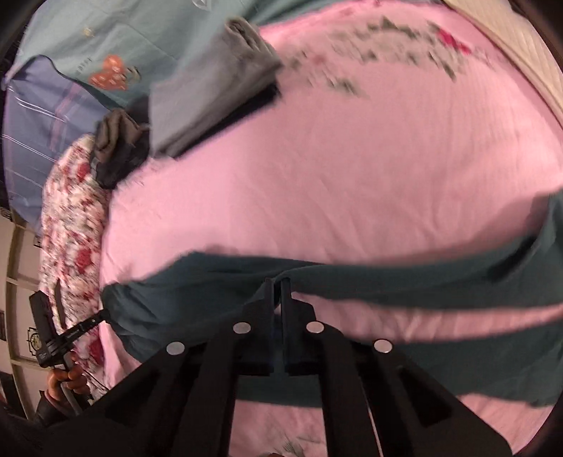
Depth estimate for the pants at (405, 278), please. Answer in meters. -> 0.142
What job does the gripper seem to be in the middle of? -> folding clothes
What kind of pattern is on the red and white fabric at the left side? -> It has a floral pattern in red on a pale background.
Okay, point (285, 73) versus point (408, 345): which one's closer to the camera? -> point (408, 345)
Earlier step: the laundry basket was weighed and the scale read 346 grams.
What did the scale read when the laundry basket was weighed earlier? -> 346 grams
Depth estimate for point (387, 311), please. Answer in meters. -> 0.143
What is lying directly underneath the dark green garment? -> a pink sheet
From this vantage point, how far off is point (396, 73) (meters)? -> 0.195
